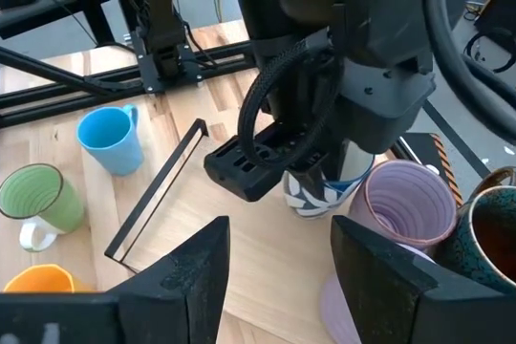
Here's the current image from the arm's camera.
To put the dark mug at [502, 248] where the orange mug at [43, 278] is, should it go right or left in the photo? Left
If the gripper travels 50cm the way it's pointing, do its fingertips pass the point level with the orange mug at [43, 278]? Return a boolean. True
